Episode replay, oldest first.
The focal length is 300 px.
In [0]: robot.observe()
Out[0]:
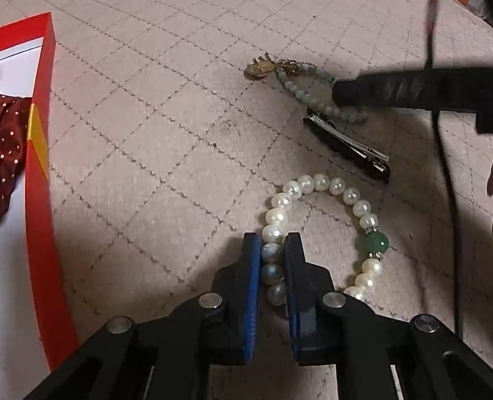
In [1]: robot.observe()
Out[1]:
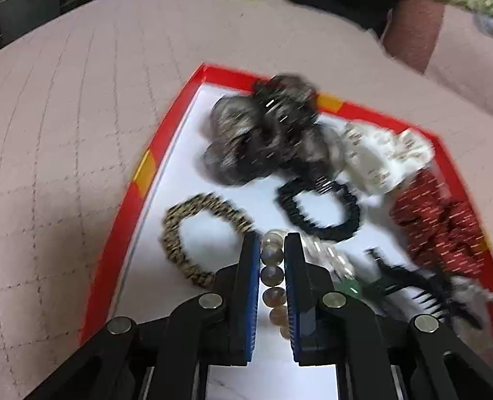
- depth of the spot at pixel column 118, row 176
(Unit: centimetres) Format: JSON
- {"result_cm": 19.5}
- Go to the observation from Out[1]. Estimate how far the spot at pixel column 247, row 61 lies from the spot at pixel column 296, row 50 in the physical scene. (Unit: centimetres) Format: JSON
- {"result_cm": 9.9}
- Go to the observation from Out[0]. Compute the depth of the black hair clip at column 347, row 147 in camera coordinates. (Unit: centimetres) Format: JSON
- {"result_cm": 16.5}
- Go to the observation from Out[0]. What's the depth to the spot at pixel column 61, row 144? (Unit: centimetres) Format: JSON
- {"result_cm": 14.3}
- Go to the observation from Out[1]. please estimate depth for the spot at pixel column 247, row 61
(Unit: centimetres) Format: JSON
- {"result_cm": 33.4}
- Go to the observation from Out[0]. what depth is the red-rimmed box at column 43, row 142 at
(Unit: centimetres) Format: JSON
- {"result_cm": 12.6}
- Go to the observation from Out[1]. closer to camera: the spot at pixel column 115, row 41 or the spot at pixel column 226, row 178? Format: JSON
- {"result": "spot at pixel column 226, row 178"}
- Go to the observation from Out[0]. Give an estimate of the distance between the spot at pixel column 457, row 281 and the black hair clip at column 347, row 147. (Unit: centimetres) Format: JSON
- {"result_cm": 10.3}
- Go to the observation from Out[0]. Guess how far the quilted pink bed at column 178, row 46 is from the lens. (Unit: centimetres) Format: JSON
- {"result_cm": 19.9}
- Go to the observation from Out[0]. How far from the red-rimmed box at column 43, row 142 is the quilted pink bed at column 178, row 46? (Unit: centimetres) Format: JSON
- {"result_cm": 12.7}
